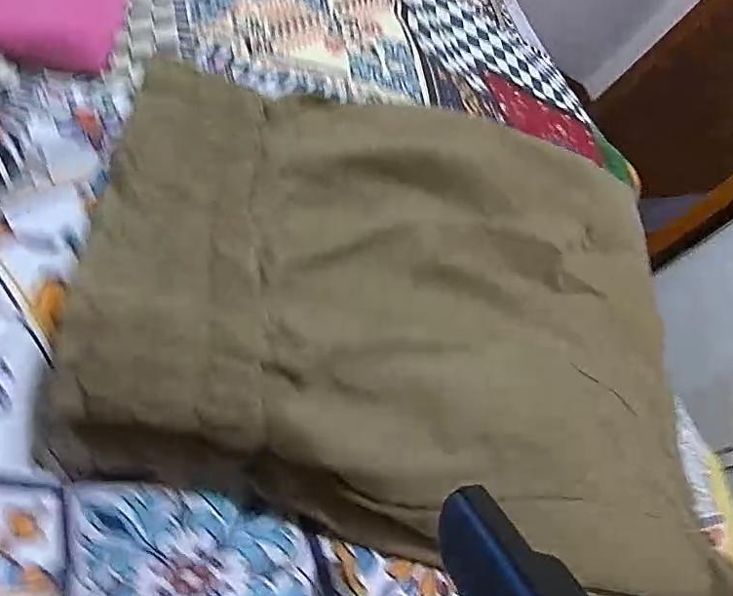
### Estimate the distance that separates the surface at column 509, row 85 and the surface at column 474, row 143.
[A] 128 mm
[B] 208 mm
B

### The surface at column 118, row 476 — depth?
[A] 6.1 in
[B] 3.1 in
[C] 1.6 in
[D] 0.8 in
A

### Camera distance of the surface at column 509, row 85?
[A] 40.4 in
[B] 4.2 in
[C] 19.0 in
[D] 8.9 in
C

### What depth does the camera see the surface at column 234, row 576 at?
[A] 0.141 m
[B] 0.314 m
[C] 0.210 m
A

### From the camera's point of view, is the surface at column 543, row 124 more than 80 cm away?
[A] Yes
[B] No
B

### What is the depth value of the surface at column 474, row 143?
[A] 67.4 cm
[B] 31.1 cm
B

